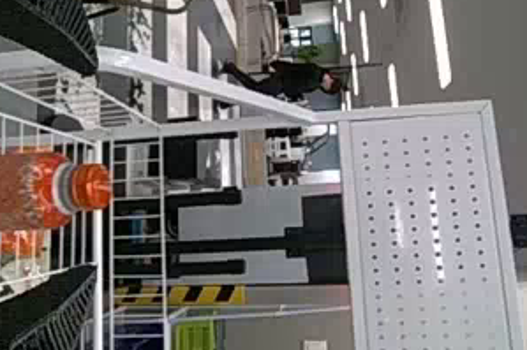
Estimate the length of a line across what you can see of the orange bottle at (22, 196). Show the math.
Actual span ≈ 6.1 cm
Edges: (20, 153), (25, 229)
Apparent span = √((25 − 20)² + (229 − 153)²) = 76 px
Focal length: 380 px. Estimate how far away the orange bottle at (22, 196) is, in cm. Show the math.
Distance = focal length × actual span ÷ apparent span = 380 × 6.1 ÷ 76 = 30.5 cm
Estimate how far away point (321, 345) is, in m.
2.006
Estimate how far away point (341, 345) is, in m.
1.987
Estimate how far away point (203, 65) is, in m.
4.663
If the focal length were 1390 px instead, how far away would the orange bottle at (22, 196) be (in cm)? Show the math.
Distance = focal length × actual span ÷ apparent span = 1390 × 6.1 ÷ 76 = 111.6 cm
